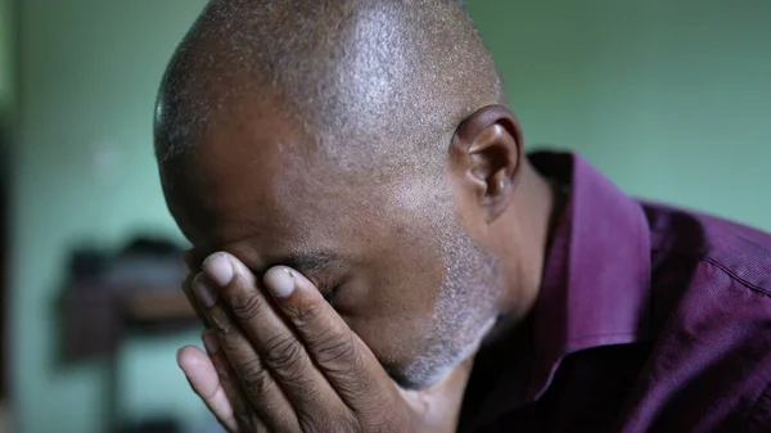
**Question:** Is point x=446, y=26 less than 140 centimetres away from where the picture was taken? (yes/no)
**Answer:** yes

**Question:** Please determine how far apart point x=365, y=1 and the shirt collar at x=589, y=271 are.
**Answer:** 19.4 centimetres

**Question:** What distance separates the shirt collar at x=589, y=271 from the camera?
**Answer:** 59.1 centimetres

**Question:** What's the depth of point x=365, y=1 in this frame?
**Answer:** 54.8 centimetres

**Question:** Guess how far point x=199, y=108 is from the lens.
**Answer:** 53.5 centimetres

